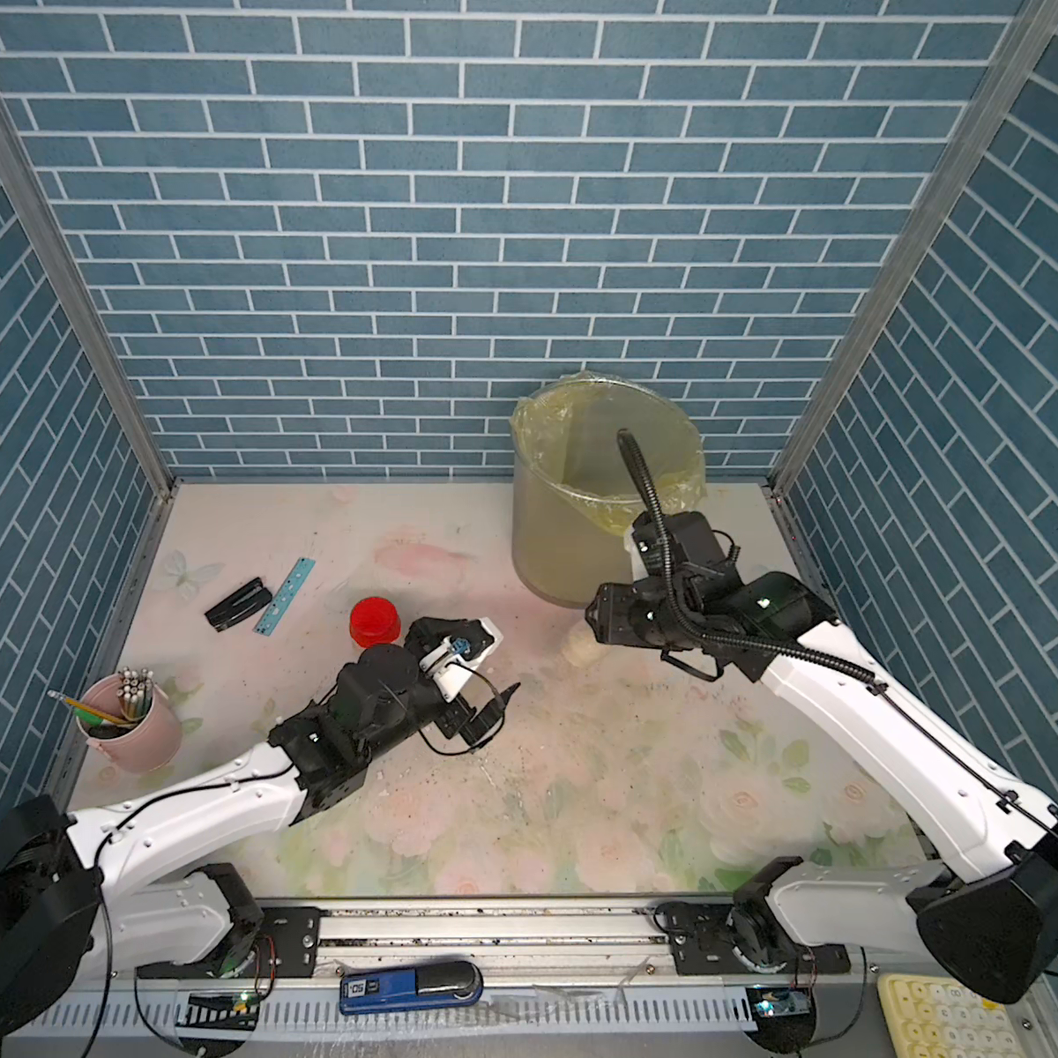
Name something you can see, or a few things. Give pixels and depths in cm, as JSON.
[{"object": "black stapler", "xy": [249, 599], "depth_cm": 103.0}, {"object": "teal ruler", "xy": [288, 592], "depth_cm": 107.4}]
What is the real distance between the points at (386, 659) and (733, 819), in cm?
56.4
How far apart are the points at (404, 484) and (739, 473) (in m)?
0.663
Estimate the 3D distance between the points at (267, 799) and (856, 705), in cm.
45.8
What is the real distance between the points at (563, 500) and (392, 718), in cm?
38.2
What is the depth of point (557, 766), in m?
0.894
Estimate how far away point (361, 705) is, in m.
0.571
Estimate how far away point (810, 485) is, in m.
1.193
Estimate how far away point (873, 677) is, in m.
0.461
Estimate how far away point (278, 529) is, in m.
1.159
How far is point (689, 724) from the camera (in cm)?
95.0
